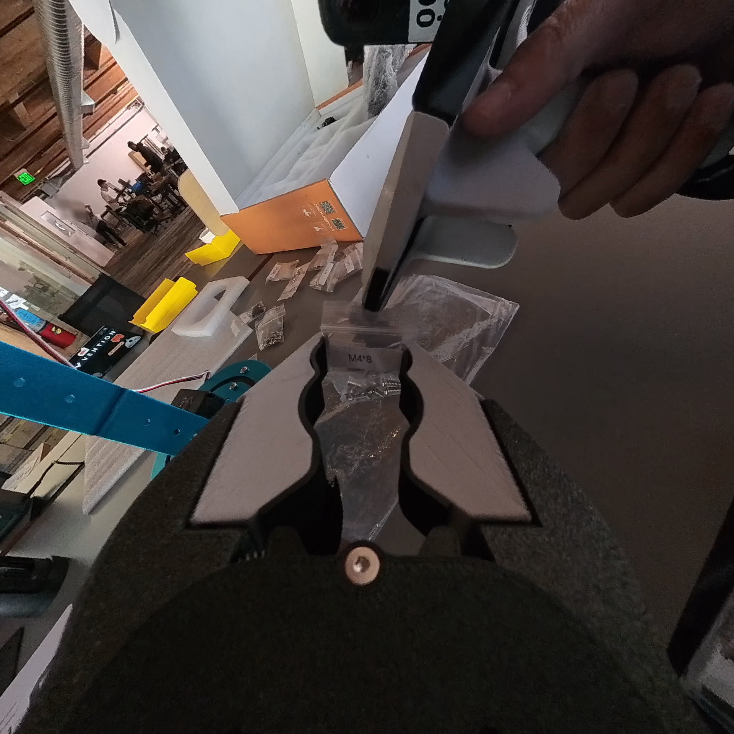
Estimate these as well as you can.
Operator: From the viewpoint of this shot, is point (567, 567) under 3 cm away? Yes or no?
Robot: No.
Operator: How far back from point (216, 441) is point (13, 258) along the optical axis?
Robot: ~382.0 cm.
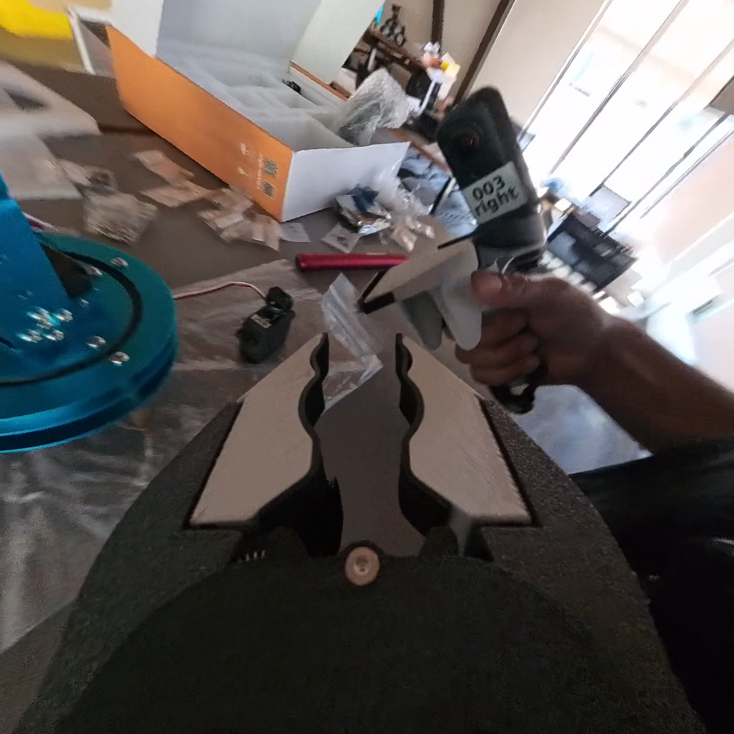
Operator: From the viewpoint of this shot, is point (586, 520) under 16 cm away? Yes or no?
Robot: Yes.
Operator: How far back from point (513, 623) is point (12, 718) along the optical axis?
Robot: ~7.7 cm.
